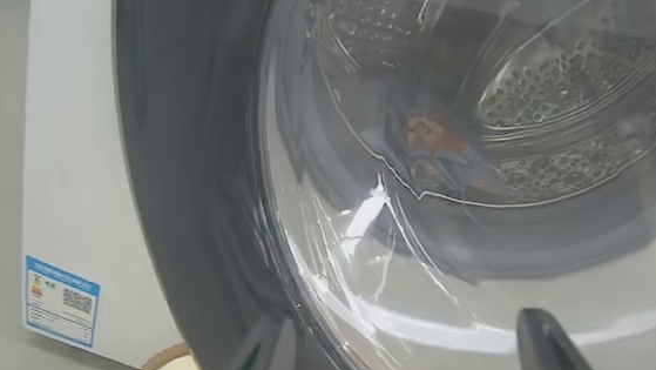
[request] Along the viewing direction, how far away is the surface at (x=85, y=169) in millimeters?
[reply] 434 mm
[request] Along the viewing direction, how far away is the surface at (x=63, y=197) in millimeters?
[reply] 456 mm
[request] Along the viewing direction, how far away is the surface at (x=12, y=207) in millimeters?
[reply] 695 mm
